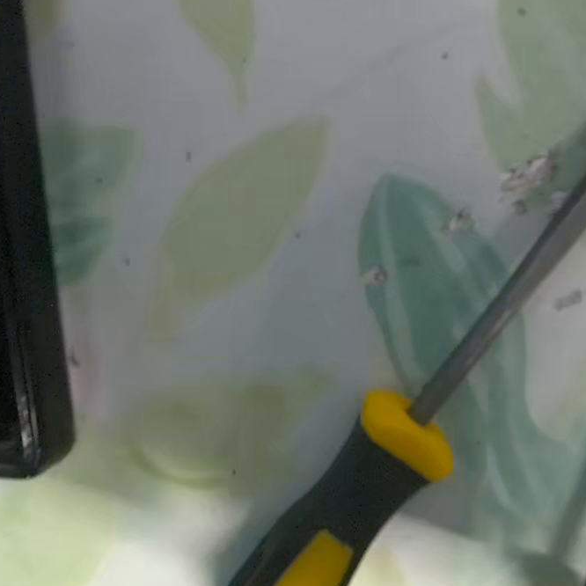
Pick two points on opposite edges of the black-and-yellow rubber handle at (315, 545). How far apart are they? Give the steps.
Actual size ~ 1.5 cm
Edges: (279, 519), (352, 573)
Size in the image = sqrt((352 - 279)**2 + (573 - 519)**2) = 91 px
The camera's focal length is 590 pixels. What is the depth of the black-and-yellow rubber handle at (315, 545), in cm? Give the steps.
Distance from the camera = focal length * actual size / size in the image = 590 * 1.5 / 91 = 9.7 cm
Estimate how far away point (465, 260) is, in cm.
9.2
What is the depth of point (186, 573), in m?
0.114
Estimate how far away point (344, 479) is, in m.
0.099
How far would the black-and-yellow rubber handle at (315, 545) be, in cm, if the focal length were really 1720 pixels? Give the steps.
Distance from the camera = focal length * actual size / size in the image = 1720 * 1.5 / 91 = 28.4 cm
